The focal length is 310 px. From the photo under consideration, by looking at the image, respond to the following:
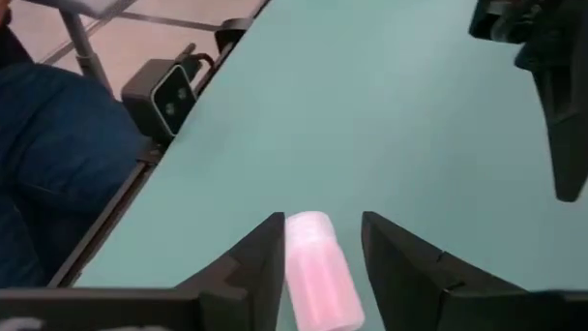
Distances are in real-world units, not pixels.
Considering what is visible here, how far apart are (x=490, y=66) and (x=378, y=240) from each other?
286mm

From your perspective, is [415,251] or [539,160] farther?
[539,160]

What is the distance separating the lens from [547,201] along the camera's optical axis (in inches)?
8.21

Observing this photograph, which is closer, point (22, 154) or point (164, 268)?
point (164, 268)

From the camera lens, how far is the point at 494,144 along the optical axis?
239 millimetres

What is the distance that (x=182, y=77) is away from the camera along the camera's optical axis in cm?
23.7

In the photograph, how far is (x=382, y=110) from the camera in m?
0.26

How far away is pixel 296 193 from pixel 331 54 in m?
0.16

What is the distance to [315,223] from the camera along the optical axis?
0.17 meters

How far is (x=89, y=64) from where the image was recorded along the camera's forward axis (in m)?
0.75

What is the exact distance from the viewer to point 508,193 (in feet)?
0.70

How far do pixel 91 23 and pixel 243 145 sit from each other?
7.775 feet

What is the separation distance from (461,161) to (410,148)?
3.7 centimetres

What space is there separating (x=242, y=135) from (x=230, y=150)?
1.7 cm

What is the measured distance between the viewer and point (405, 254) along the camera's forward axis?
7.3 centimetres

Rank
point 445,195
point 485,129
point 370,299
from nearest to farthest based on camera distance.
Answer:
point 370,299 < point 445,195 < point 485,129

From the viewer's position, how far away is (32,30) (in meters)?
1.95

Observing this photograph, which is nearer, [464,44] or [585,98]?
[585,98]

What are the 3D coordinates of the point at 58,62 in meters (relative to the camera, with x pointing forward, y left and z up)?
(1.753, 1.330, 0.581)

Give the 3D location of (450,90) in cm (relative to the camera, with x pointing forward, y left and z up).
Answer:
(27.6, -13.7, 6.6)

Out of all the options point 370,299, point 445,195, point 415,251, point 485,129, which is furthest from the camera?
point 485,129

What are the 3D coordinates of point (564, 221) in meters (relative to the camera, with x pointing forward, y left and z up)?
(0.200, -0.174, -0.036)
